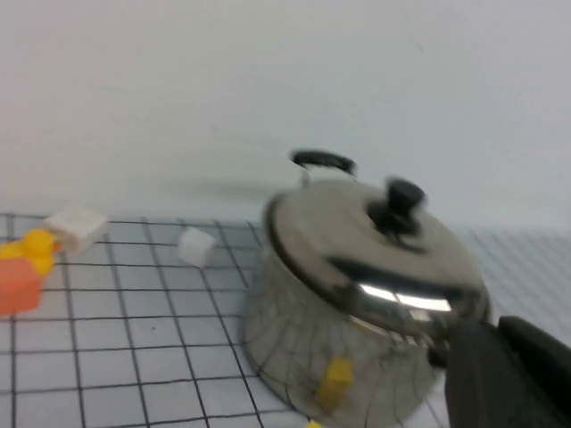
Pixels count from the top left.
Q1. Can you tell me which is farther away, the surface at column 364, row 354 or the surface at column 131, row 282?
A1. the surface at column 131, row 282

Q2. Can you tell me which is farther away, the surface at column 550, row 332 or the surface at column 235, row 44?
A2. the surface at column 550, row 332

Q3. Can you tell me which is farther away, the surface at column 485, row 53 or the surface at column 233, row 314?
A3. the surface at column 485, row 53

Q4. The surface at column 54, row 30 is how far from the camera? A rough figure will do.
A4. 549 millimetres

Q5. How far does the surface at column 364, row 354 sit from the surface at column 485, row 53? A rough figure will do.
A5. 518 millimetres

